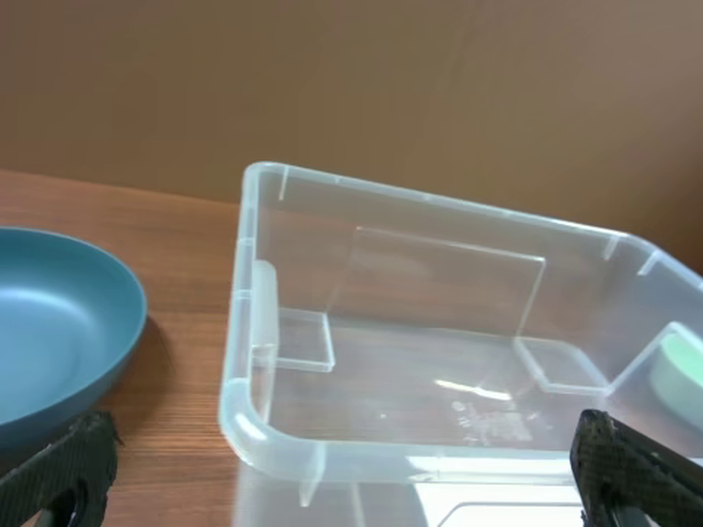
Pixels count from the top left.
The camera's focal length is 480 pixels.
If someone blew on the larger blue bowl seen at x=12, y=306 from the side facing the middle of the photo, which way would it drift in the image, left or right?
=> left
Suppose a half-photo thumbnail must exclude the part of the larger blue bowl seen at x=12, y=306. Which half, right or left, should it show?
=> right
